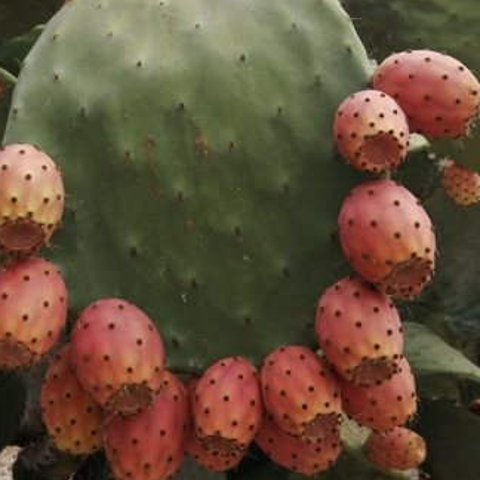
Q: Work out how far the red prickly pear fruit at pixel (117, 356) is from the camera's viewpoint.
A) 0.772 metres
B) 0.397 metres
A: A
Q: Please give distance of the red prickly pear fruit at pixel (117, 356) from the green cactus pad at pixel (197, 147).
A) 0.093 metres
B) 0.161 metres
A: B
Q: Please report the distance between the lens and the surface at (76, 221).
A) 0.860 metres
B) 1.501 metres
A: A
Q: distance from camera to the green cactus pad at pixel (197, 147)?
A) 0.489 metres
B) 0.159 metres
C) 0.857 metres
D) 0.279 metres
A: C
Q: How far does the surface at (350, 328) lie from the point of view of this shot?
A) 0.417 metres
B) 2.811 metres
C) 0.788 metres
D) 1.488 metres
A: C
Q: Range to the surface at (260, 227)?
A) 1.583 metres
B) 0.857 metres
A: B
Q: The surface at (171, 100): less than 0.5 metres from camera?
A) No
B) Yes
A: A
